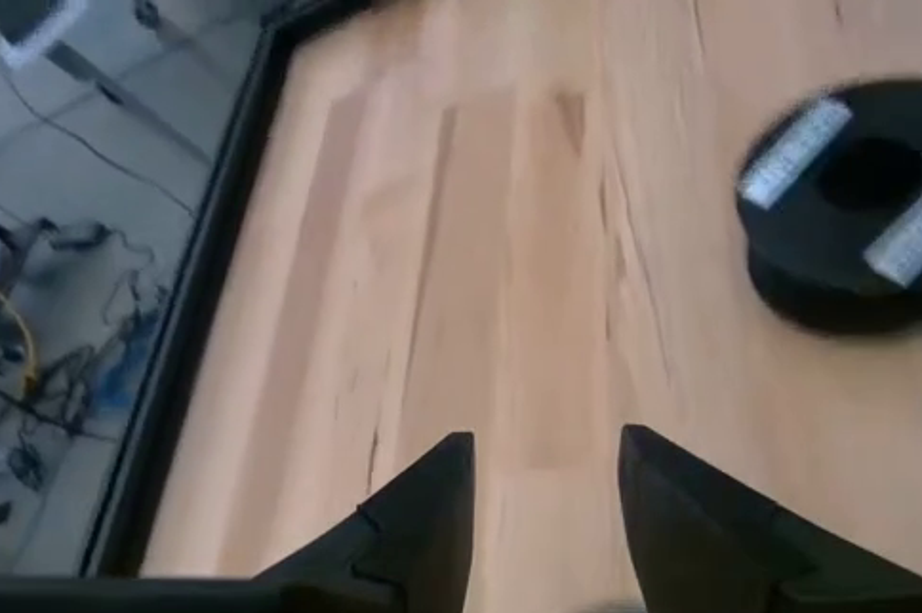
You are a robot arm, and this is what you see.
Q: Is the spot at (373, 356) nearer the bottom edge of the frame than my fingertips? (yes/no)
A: No.
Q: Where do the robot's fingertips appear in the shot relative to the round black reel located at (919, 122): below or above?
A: Below.
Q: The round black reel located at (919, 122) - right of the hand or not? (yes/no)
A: yes
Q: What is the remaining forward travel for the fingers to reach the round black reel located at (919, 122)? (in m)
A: 0.077 m.
